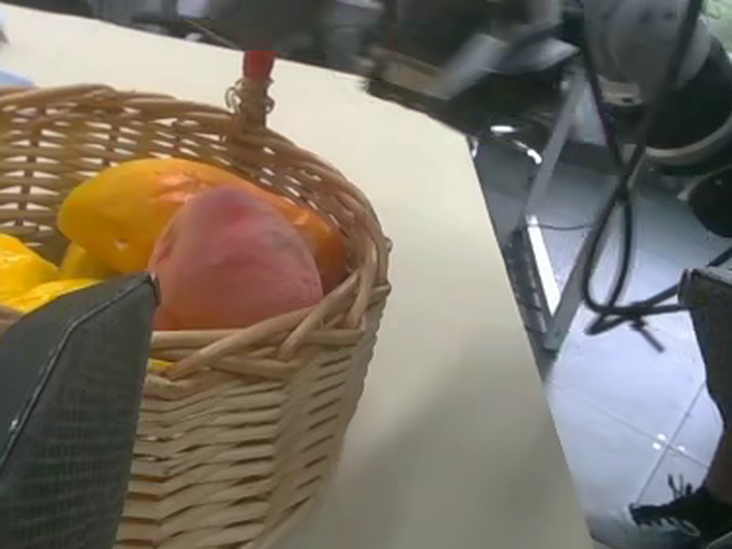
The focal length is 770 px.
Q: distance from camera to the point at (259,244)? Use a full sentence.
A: From the viewpoint of this photo, the point at (259,244) is 0.237 m away.
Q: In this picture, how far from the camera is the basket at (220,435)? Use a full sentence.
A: The range from the camera to the basket at (220,435) is 0.199 m.
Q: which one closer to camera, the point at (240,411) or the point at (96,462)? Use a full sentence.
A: In the comparison between the point at (240,411) and the point at (96,462), the closer to the camera is the point at (96,462).
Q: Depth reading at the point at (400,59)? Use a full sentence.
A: The camera is separated from the point at (400,59) by 0.251 m.
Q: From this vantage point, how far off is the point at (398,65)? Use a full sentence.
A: The z-distance from the camera to the point at (398,65) is 0.252 m.
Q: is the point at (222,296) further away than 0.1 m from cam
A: yes
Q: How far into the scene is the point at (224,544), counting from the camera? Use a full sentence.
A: Measured from the camera, the point at (224,544) is 0.227 m away.
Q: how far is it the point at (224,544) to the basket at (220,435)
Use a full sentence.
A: The segment joining the point at (224,544) and the basket at (220,435) has a length of 0.047 m.
